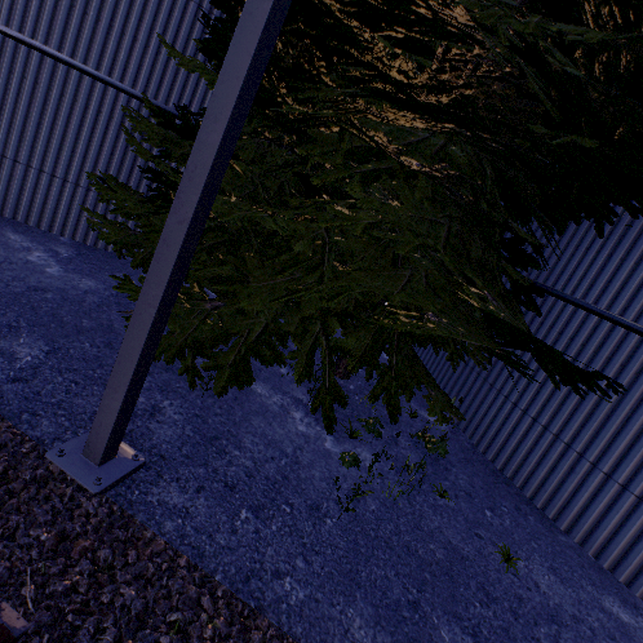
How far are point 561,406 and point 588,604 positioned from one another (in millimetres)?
2429

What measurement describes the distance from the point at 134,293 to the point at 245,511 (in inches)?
99.9

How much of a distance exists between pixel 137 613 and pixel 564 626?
3.89 metres

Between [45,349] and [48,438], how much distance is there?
136cm

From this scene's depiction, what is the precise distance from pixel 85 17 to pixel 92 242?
11.8ft

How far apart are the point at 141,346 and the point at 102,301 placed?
11.3 feet

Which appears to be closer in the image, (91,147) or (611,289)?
(611,289)

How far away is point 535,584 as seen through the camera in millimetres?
4404

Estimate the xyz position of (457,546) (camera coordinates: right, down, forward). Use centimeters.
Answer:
(140, 230, 439)

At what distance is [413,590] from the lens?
141 inches

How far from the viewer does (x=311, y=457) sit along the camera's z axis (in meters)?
4.65

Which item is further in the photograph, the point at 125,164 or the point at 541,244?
the point at 125,164

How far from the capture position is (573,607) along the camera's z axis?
4.35m

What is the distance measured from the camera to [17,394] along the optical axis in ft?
11.7

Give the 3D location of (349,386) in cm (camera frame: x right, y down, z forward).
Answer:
(45, 106, 694)

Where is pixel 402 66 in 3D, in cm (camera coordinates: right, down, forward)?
(57, -182, 286)

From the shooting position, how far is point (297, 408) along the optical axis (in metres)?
5.50

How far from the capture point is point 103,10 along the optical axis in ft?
20.4

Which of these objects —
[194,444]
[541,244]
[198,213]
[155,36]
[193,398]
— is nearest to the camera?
[198,213]

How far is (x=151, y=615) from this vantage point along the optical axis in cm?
239

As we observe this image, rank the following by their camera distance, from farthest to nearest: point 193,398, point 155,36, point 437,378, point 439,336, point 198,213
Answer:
point 437,378
point 155,36
point 439,336
point 193,398
point 198,213

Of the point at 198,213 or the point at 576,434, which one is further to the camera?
the point at 576,434

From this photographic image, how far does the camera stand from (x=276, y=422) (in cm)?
497
